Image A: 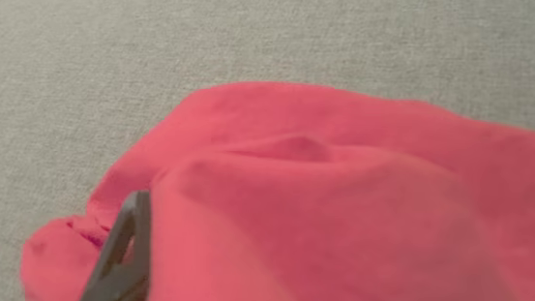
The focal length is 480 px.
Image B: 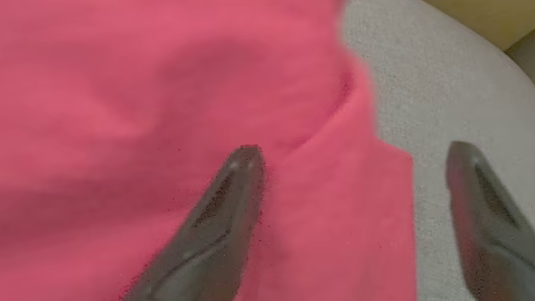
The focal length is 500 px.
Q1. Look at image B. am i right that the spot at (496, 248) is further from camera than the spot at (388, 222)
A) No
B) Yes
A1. A)

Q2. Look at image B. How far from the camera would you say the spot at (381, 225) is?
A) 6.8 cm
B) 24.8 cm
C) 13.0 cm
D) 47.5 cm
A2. B)

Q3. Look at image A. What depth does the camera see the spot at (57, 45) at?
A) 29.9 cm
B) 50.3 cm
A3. A)

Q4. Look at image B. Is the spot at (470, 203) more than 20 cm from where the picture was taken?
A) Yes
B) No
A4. B)

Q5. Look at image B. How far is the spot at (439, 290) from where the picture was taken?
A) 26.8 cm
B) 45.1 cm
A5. A)

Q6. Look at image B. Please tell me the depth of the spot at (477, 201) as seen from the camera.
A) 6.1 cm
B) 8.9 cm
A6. B)

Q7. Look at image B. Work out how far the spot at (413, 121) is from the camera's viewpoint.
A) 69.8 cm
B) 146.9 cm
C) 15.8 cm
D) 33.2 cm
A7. D)

